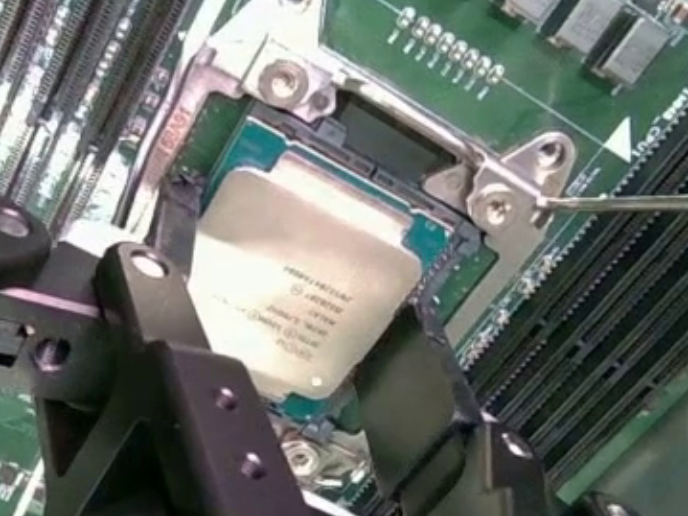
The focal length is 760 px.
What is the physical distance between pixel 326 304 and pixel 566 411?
64 millimetres

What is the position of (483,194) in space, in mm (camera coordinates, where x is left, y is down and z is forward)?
(-26, -12, 148)

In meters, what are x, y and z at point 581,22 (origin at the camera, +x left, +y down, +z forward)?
(-0.039, -0.039, 0.135)

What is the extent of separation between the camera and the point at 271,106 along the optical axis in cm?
13.8

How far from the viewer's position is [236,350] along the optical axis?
150 mm

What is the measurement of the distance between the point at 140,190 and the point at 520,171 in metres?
0.072

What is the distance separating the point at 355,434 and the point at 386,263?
46 mm

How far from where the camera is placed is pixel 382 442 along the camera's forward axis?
141 millimetres

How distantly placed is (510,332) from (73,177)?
95 millimetres

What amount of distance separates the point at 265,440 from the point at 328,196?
67 millimetres

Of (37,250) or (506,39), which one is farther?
(506,39)

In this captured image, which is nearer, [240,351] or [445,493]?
[445,493]

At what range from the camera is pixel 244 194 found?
139mm

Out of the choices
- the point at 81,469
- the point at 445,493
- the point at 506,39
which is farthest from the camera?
the point at 506,39

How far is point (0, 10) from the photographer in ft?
0.416

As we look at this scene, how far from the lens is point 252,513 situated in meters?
0.072

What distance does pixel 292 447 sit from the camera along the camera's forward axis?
16.7 cm

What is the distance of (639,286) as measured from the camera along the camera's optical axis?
0.163 metres

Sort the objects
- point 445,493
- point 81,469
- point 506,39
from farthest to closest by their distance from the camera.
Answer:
point 506,39 → point 445,493 → point 81,469

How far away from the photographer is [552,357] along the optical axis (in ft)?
0.552

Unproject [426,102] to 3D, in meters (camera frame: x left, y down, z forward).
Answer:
(-0.014, -0.028, 0.144)

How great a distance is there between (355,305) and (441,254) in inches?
0.80
